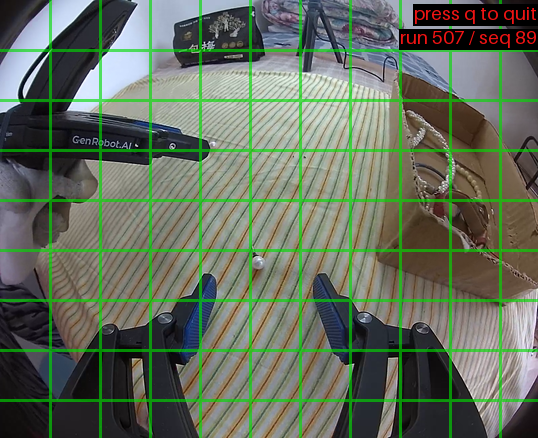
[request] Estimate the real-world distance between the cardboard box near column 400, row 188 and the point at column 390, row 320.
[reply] 3.3 inches
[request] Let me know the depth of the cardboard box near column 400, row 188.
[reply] 4.3 inches
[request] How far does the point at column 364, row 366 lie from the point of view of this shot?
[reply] 1.9 inches
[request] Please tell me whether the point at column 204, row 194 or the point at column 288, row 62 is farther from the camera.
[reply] The point at column 288, row 62
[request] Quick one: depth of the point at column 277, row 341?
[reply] 4.3 inches
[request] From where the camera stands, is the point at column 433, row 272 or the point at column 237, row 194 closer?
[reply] The point at column 433, row 272
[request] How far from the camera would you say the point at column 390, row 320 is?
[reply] 4.1 inches
